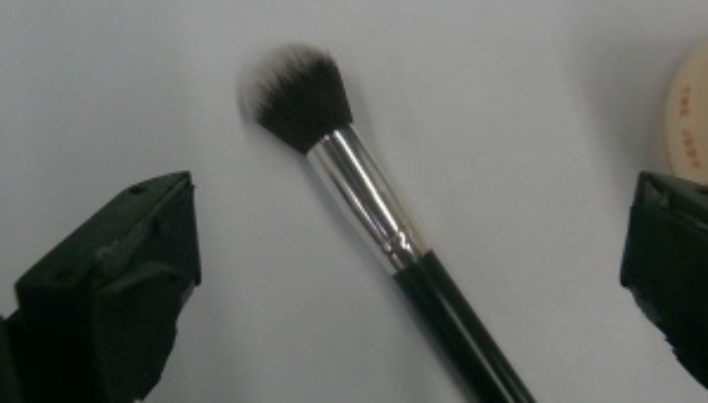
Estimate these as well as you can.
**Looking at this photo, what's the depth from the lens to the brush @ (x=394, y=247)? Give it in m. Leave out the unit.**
0.170

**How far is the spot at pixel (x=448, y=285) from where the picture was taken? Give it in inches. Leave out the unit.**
6.7

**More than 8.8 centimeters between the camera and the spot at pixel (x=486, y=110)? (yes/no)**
Yes

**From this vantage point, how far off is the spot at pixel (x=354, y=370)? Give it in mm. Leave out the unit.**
178

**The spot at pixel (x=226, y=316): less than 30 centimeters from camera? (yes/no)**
Yes

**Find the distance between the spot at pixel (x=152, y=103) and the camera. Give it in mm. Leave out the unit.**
189

